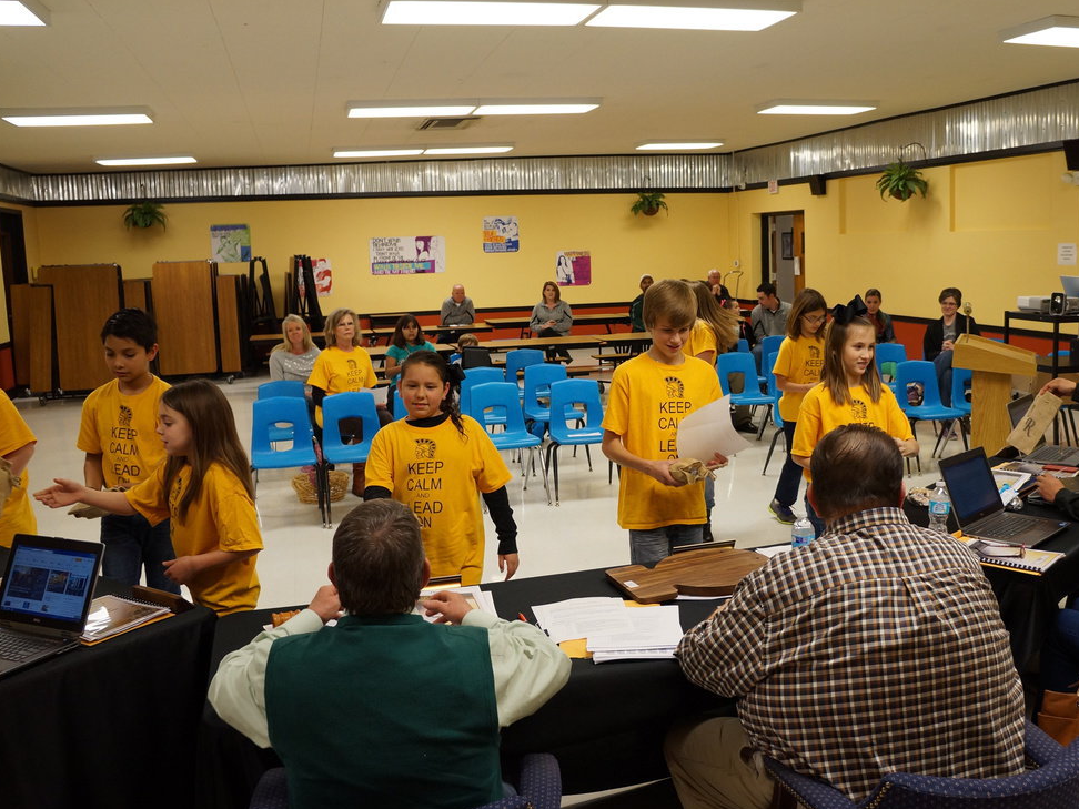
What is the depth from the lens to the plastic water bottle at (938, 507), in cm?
375.8
